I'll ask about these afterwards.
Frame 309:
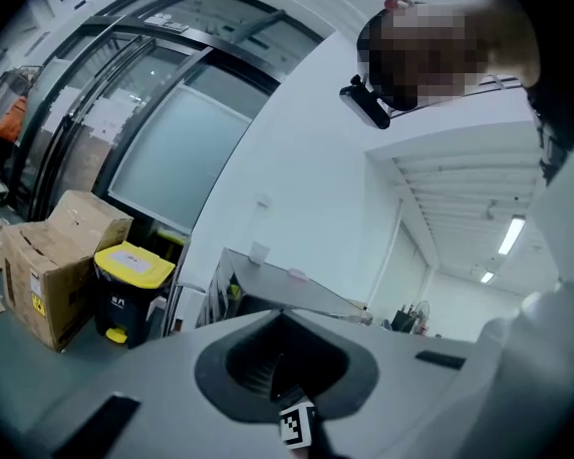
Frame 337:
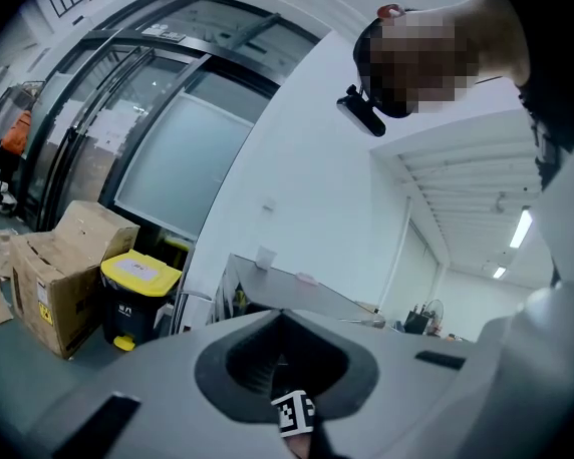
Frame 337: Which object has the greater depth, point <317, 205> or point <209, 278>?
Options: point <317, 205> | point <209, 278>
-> point <317, 205>
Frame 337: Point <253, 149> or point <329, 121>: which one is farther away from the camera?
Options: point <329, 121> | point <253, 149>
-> point <329, 121>
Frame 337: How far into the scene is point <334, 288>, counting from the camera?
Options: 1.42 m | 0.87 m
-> 1.42 m
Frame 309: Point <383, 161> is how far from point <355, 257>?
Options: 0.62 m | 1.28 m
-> 1.28 m
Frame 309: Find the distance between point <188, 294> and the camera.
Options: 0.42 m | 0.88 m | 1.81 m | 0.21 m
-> 0.88 m
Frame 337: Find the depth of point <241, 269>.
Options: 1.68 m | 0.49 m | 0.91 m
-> 0.49 m
